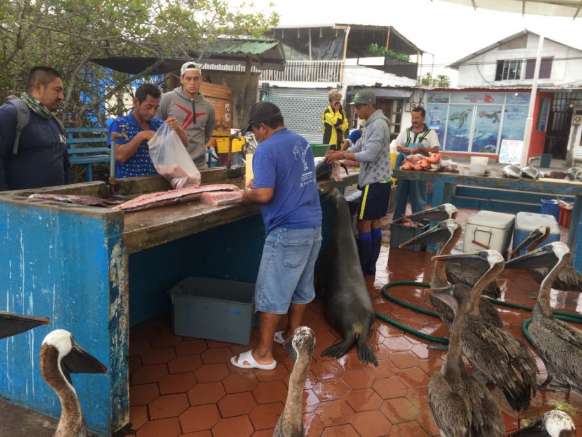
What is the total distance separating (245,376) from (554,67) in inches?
920

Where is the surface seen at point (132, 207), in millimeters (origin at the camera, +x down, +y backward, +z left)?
(-81, -3152, 1129)

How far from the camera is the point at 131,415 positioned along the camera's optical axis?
9.61 feet

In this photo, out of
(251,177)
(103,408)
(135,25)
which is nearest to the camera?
(103,408)

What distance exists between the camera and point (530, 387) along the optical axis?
3.05m

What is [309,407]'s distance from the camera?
314 cm

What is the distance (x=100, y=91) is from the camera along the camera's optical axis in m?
7.46

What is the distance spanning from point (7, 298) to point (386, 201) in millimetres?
4121

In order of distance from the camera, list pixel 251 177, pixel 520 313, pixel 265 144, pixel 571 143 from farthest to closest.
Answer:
1. pixel 571 143
2. pixel 520 313
3. pixel 251 177
4. pixel 265 144

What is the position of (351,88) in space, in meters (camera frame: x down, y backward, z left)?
(-5.83, -19.80, -2.72)

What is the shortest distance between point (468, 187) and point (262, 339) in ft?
24.3

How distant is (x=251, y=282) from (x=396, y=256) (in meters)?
3.02

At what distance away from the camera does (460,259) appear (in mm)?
3561

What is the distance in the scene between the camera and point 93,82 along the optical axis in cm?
730

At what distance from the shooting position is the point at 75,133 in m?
6.90

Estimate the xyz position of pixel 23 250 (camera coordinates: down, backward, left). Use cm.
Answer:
(19, -265, 161)

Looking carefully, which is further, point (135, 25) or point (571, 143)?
point (571, 143)

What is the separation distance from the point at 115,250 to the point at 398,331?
3.00 metres

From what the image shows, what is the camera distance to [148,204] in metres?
3.27

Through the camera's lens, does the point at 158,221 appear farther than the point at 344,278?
No

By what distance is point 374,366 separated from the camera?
3.73m

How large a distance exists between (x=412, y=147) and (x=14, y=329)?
6.90m
